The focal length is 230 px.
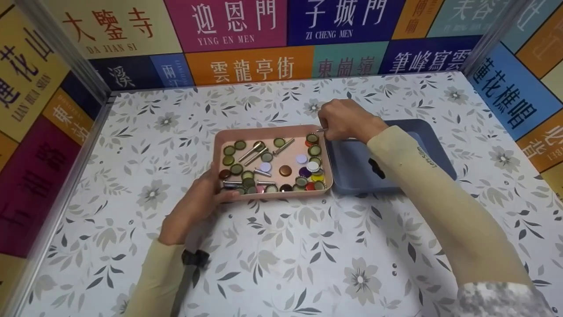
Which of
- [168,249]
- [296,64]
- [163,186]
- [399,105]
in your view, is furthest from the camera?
[296,64]

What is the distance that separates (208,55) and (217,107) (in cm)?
16.1

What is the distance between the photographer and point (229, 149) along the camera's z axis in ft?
1.936

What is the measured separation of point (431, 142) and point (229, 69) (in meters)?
0.605

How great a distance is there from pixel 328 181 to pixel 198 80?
21.25 inches

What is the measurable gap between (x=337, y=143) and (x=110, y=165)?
0.576 metres

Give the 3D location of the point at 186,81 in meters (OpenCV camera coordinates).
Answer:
(-0.293, -0.264, 0.761)

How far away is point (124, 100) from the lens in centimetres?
71.1

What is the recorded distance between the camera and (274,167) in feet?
1.831

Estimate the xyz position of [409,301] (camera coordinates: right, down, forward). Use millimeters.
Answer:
(238, 247, 412)

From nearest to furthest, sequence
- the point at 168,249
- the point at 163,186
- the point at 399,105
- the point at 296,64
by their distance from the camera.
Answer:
the point at 168,249
the point at 163,186
the point at 399,105
the point at 296,64

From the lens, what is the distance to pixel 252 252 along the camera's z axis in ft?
1.511

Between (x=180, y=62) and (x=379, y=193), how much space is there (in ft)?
2.208

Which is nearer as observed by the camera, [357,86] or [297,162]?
[297,162]

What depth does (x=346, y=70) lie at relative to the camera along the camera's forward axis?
764mm

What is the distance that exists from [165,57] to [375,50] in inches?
25.11

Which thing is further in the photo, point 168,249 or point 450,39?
point 450,39

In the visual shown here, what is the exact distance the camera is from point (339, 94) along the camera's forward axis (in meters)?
0.698

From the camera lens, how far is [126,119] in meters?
0.670

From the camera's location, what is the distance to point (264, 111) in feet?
2.195

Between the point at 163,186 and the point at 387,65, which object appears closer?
the point at 163,186

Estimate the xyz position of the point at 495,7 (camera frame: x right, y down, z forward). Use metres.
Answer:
(0.592, -0.416, 0.626)

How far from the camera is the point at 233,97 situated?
2.312ft
